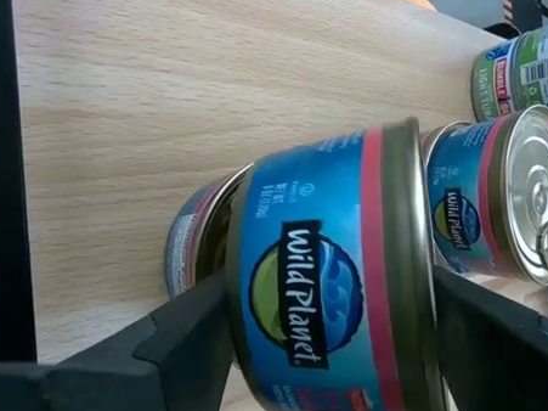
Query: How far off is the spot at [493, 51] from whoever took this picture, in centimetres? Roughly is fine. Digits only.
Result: 29
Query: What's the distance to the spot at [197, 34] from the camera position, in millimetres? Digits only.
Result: 179
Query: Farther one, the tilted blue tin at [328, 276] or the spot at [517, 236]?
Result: spot at [517, 236]
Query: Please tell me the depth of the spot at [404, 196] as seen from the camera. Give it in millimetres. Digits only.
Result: 76
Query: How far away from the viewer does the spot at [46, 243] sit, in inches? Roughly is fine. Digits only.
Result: 6
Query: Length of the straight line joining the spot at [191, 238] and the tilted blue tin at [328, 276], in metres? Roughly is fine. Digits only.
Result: 0.08
